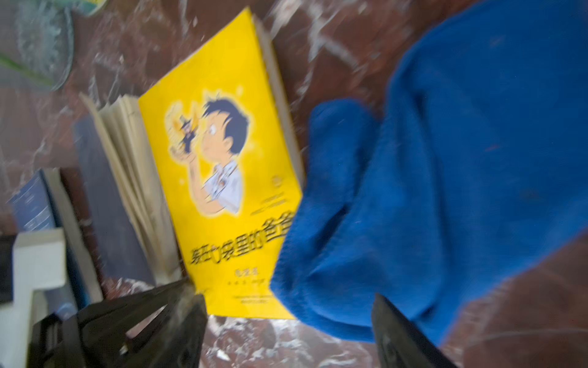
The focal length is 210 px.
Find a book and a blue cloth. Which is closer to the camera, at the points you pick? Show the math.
Book: at (205, 136), depth ≈ 17.8 cm
Blue cloth: at (446, 194), depth ≈ 12.7 cm
Depths: 12.7 < 17.8
Closer: blue cloth
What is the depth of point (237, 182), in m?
0.173
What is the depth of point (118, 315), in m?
0.165
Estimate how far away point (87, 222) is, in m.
0.290
